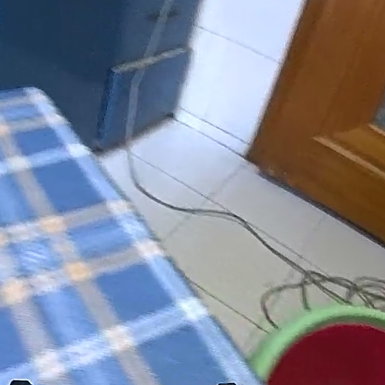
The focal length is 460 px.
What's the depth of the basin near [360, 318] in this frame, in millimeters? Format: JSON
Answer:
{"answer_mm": 318}
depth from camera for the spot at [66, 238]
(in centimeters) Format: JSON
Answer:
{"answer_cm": 26.2}
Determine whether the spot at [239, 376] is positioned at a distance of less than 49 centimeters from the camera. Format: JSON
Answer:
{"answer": true}
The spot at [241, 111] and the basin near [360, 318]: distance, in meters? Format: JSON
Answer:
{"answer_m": 1.179}
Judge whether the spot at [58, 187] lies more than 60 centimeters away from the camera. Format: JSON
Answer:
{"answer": false}
